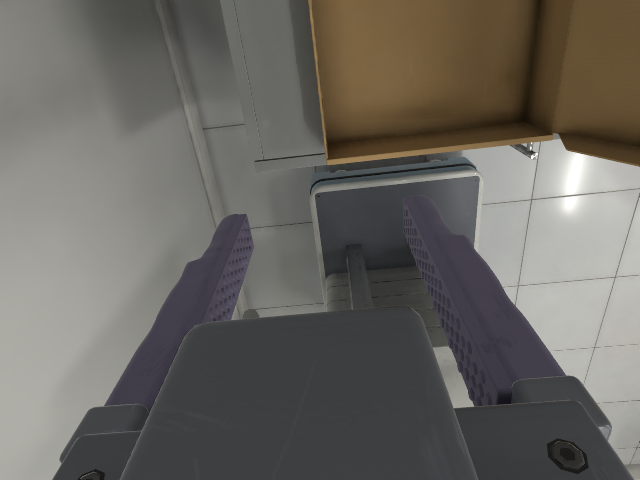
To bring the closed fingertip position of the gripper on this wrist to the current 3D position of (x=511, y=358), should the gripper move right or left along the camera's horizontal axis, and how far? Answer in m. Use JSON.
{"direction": "right", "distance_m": 0.037}

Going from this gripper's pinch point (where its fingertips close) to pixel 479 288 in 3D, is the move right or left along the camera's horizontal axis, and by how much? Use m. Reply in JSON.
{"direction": "right", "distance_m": 0.039}

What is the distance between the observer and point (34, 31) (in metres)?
0.635

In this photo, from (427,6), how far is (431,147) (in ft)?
0.586

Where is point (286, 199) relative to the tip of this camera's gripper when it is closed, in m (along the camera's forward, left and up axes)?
(1.323, 0.131, 0.148)

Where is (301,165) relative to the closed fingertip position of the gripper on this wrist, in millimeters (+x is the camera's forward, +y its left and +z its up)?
(436, 31, 108)

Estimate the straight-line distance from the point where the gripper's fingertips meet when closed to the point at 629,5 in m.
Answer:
0.434

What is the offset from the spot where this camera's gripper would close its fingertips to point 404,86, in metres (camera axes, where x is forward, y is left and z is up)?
(0.376, -0.116, 0.207)

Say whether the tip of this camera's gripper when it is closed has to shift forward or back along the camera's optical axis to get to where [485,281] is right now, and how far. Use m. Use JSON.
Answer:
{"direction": "back", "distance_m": 0.064}

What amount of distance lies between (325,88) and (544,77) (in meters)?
0.286

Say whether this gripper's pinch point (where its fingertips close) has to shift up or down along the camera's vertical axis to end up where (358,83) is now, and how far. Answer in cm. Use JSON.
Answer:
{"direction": "up", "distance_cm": 21.1}

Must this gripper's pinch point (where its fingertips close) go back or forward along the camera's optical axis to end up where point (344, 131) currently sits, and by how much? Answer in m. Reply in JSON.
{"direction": "forward", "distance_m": 0.406}

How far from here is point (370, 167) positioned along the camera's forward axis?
56.27 inches

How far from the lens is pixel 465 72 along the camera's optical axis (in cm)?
53.5

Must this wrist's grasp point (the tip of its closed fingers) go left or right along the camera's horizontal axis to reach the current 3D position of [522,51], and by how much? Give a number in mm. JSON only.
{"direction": "right", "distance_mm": 269}

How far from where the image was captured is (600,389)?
77.94 inches

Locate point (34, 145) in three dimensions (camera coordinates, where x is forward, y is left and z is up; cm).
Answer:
(61.1, 44.9, 14.8)

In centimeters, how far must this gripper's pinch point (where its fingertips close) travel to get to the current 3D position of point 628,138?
42.7

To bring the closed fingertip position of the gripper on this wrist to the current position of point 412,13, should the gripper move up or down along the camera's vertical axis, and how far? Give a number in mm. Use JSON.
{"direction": "up", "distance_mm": 285}

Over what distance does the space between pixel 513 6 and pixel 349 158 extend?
283mm
